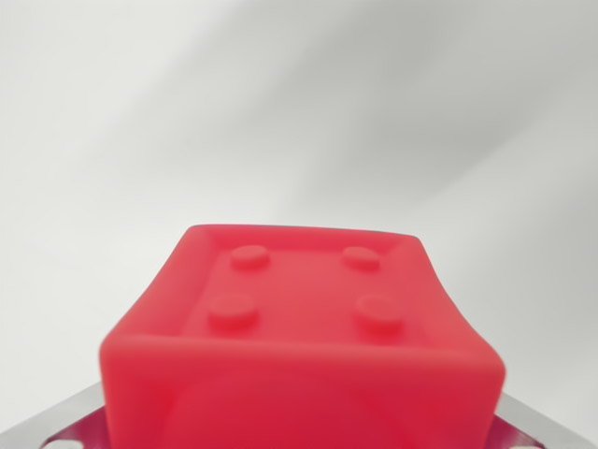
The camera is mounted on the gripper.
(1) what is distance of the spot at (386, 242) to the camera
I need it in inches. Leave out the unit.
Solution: 4.0
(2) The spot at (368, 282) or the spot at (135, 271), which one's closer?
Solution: spot at (368, 282)
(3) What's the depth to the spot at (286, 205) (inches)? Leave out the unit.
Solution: 9.2
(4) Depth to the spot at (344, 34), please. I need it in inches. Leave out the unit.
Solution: 8.3
